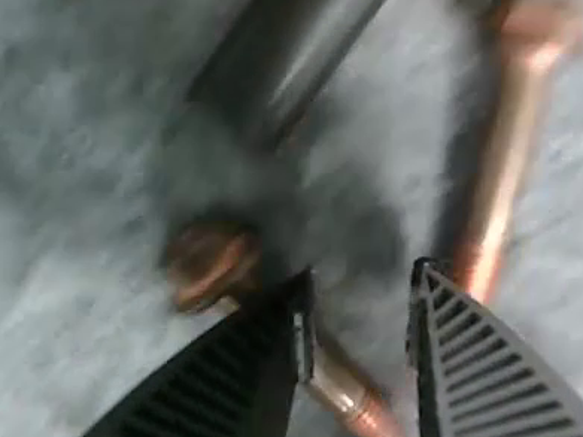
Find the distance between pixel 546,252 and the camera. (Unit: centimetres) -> 13.3 cm.
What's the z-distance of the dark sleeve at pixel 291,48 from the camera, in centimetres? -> 10.6 cm.
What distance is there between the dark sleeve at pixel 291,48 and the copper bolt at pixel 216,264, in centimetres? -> 4.0 cm.
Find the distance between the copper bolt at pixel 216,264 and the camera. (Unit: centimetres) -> 12.1 cm.
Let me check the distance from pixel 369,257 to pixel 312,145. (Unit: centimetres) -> 2.5 cm.
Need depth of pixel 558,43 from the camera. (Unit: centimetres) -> 11.0 cm.
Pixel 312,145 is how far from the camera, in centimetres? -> 12.4 cm.
